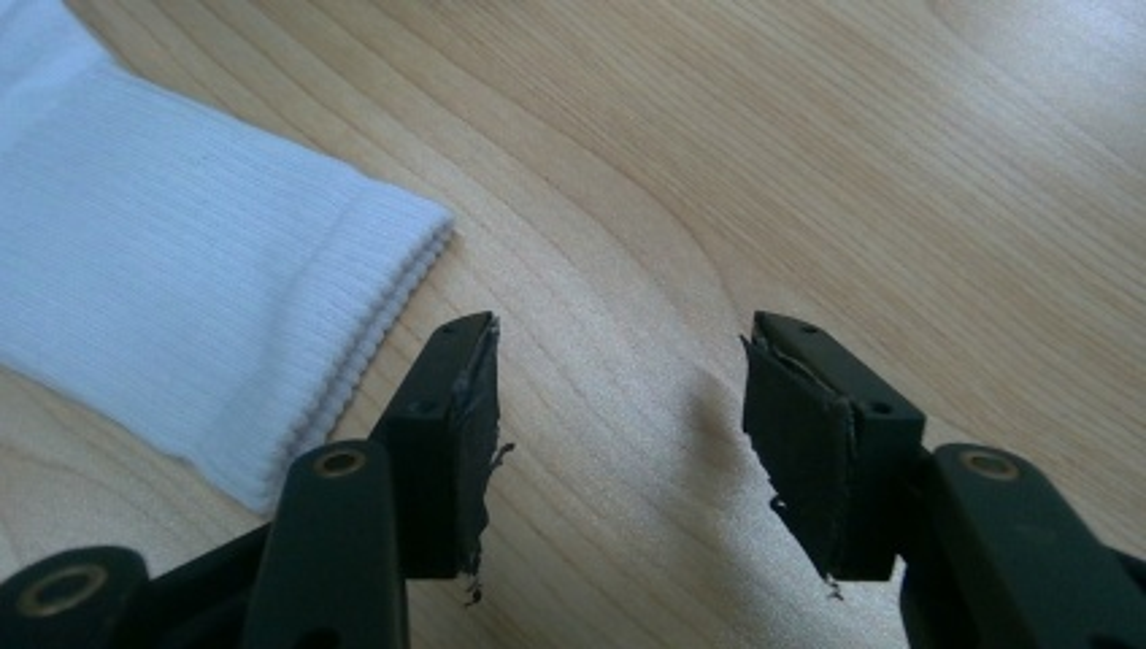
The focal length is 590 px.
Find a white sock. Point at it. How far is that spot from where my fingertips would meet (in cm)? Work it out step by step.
Where the fingertips would meet: at (618, 358), depth ≈ 11.2 cm
White sock: at (217, 263), depth ≈ 13.1 cm
Ahead = object depth - fingertip depth = 13.1 - 11.2 = 1.9 cm
Right of the fingertips ≈ -8.8 cm
Down from the fingertips ≈ -2.0 cm
Total distance = √(ahead² + right² + down²) = √(1.9² + (-8.8)² + (-2.0)²) = 9.2 cm
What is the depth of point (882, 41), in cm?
15.4
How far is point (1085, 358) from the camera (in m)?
0.13
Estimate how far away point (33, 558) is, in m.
0.11
